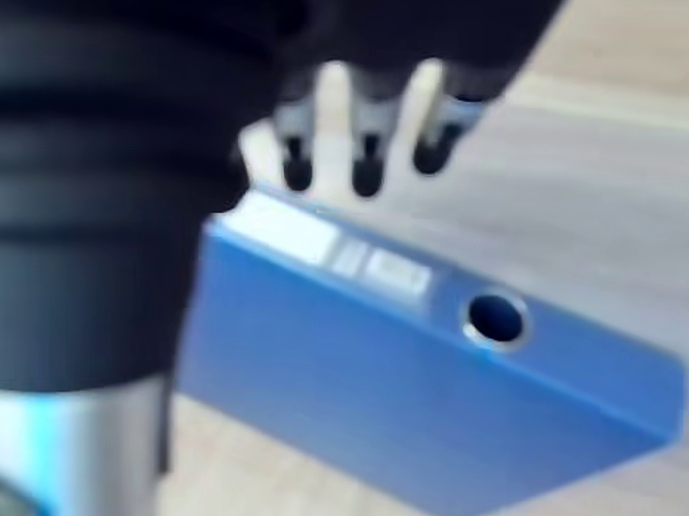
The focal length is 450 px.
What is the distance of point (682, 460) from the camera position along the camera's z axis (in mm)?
252

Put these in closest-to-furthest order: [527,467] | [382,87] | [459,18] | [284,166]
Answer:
[459,18] → [382,87] → [284,166] → [527,467]

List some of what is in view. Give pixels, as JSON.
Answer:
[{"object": "round hole facing me", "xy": [496, 320]}]

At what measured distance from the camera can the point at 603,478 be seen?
0.29 meters

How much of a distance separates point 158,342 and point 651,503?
1.137 ft

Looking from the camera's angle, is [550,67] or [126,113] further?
[550,67]

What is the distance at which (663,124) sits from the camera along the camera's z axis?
0.15 meters

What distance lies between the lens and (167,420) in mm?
71

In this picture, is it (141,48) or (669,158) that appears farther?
(669,158)

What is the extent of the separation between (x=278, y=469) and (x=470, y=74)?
0.40 meters

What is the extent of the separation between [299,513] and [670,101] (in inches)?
15.17

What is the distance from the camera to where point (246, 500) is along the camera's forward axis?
0.39 meters

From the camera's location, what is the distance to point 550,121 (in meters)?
0.17

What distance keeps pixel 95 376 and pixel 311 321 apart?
0.601 ft

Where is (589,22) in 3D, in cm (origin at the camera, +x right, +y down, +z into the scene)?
(7.3, -7.0, 14.7)

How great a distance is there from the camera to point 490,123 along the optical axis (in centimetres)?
17.3

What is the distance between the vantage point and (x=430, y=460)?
30.2 cm

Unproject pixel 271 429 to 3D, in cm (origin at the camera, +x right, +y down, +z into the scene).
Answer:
(-6.8, 16.0, 40.4)
